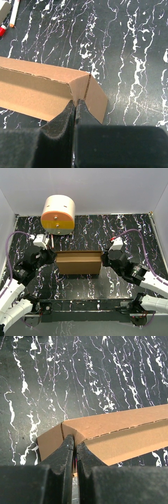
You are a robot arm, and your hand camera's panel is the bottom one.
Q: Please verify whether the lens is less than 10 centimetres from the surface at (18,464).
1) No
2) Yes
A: 1
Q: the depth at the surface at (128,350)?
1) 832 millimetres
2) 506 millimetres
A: 2
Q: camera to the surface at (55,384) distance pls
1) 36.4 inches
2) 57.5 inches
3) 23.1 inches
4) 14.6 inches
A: 4
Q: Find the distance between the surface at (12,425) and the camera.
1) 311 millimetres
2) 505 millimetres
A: 1
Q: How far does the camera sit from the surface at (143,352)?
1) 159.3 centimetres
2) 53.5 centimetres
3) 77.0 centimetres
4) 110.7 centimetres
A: 2
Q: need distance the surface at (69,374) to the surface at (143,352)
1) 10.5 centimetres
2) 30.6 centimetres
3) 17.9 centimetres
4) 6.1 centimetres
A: 2
